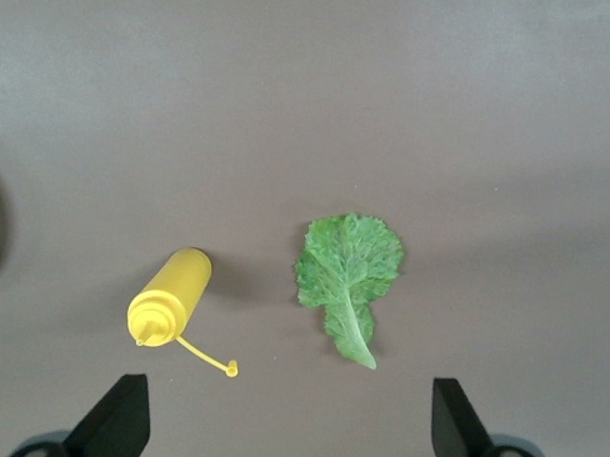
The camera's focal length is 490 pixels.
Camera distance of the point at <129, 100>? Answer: 0.492 meters
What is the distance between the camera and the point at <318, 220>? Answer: 0.525 meters
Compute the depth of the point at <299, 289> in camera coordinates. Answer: 0.544 meters
